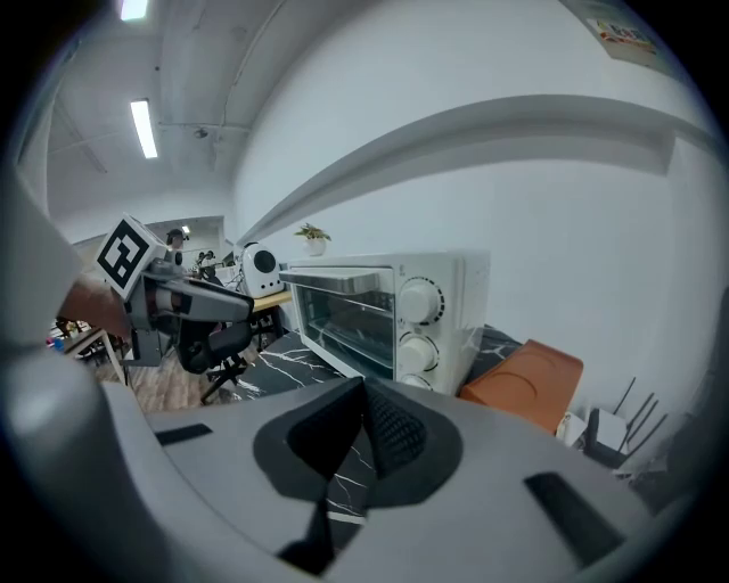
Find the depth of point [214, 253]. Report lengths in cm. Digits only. 350.1
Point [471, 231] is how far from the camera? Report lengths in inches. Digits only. 23.0
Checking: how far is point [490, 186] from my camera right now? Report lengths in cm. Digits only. 49.2
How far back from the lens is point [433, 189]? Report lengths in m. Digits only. 0.638
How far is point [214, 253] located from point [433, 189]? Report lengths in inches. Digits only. 201.5
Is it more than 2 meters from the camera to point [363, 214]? no
